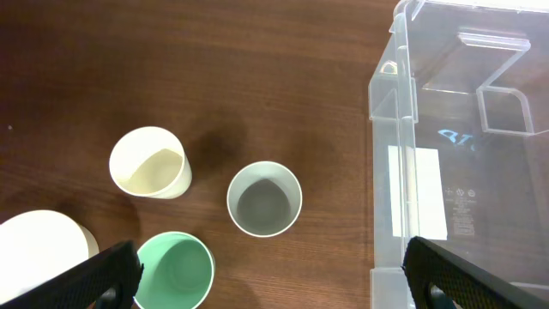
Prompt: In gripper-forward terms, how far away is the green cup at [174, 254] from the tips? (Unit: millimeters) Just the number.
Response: 175

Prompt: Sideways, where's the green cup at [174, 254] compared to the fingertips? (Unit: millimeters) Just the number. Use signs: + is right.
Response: -121

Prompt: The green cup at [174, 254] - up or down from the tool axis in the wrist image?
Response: down

